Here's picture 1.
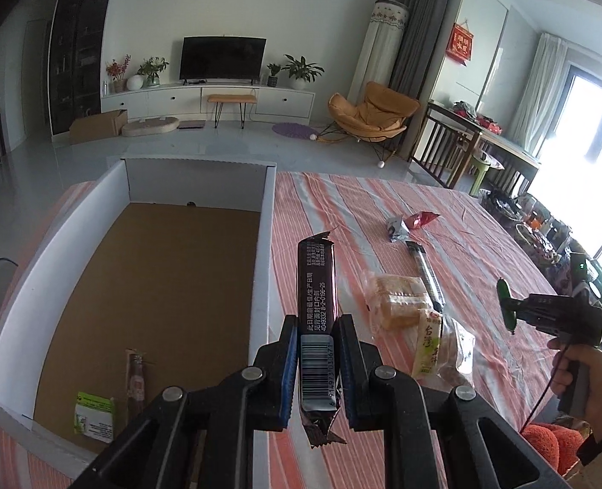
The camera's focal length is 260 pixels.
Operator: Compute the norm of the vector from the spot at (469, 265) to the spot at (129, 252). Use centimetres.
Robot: 67.4
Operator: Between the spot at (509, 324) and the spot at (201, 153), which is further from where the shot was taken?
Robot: spot at (201, 153)
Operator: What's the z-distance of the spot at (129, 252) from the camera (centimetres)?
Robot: 36.2
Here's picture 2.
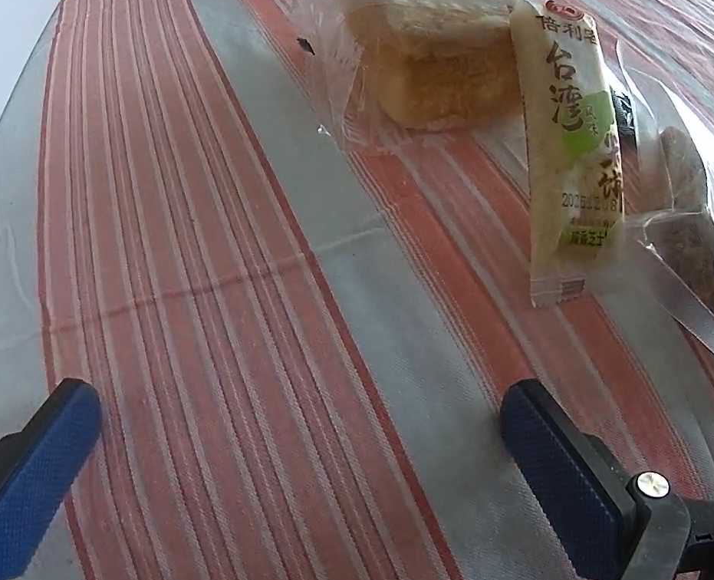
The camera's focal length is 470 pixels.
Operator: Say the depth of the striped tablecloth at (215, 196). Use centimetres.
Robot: 14.5
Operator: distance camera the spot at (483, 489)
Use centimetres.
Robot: 10.6
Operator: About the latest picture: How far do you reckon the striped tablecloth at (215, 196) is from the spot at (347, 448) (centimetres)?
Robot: 8.8
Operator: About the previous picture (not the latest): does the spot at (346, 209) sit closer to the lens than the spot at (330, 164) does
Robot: yes
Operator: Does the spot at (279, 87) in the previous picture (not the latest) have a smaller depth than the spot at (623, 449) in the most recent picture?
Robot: no
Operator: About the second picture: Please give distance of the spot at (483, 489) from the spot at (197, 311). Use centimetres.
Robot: 8.8
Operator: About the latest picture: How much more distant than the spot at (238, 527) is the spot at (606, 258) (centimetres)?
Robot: 2.9
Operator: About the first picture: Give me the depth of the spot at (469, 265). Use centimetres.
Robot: 50.4
